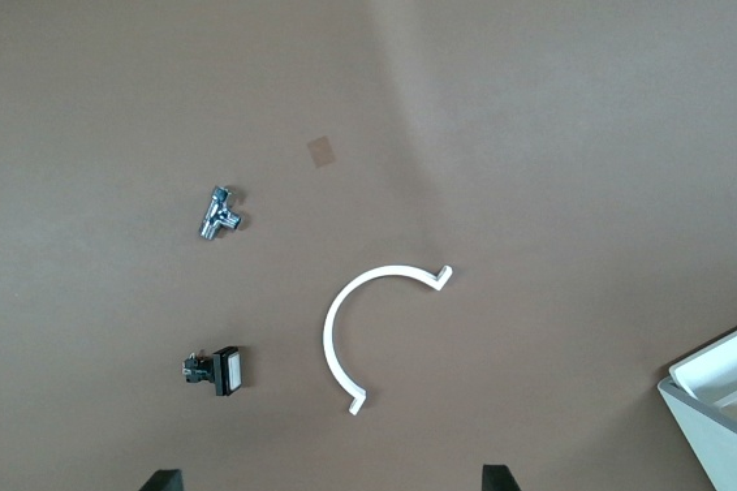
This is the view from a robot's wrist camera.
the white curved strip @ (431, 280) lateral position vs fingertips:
right: 3in
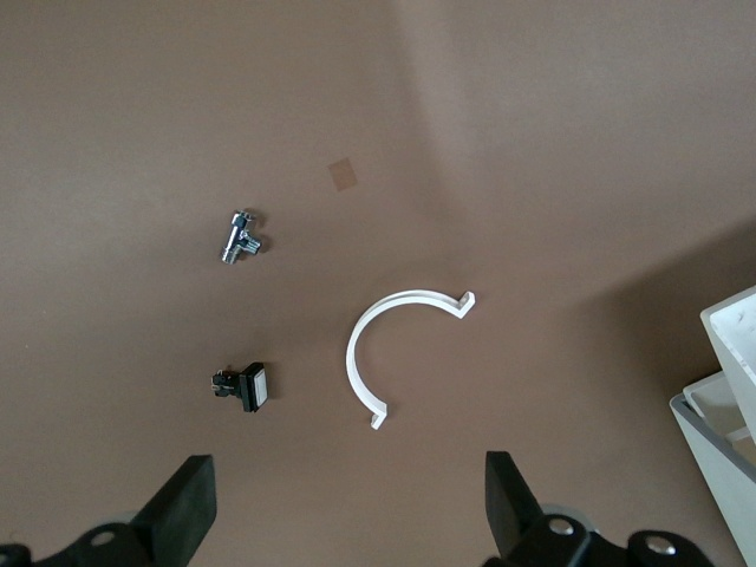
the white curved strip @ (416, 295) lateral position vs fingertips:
right: 2in
